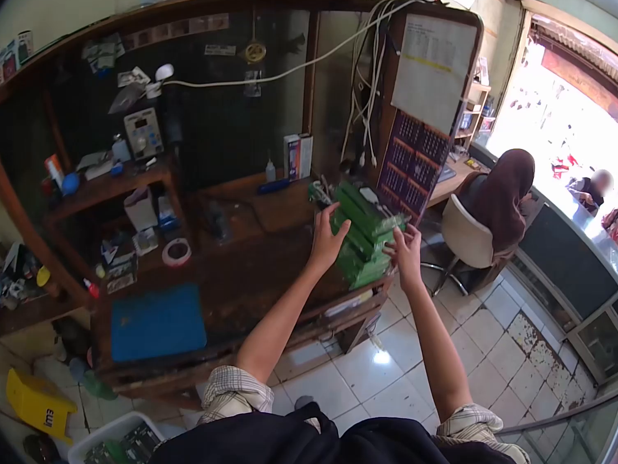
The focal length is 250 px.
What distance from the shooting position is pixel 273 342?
36.0 centimetres

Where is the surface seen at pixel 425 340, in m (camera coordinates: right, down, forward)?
(0.191, 0.185, 0.361)

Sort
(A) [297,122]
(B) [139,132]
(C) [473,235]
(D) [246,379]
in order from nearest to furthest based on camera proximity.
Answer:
(D) [246,379] → (B) [139,132] → (A) [297,122] → (C) [473,235]

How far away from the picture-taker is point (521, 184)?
29.76 inches

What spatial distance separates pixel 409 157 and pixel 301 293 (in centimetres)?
34.7

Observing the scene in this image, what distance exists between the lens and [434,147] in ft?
1.363

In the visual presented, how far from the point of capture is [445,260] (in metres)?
1.607

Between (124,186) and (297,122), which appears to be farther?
(297,122)

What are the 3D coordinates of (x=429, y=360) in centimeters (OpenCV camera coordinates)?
(19.4, 21.6, 34.4)

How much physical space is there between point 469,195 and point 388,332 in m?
0.855

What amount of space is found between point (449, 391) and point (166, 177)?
67.3cm

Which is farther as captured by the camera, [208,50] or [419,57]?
[208,50]

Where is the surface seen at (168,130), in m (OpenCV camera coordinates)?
(-0.298, -0.206, 0.439)

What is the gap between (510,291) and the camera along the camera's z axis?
149.8cm

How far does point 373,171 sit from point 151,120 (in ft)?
1.816

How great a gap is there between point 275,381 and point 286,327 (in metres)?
0.928

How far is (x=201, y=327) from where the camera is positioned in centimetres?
53.6

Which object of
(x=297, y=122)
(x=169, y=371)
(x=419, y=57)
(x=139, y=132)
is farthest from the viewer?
(x=297, y=122)

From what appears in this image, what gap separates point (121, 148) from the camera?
1.525 feet

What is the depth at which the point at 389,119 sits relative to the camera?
1.624 feet

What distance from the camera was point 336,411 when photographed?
3.291ft

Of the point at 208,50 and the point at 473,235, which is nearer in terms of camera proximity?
the point at 208,50

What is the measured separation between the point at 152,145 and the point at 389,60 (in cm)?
55.3
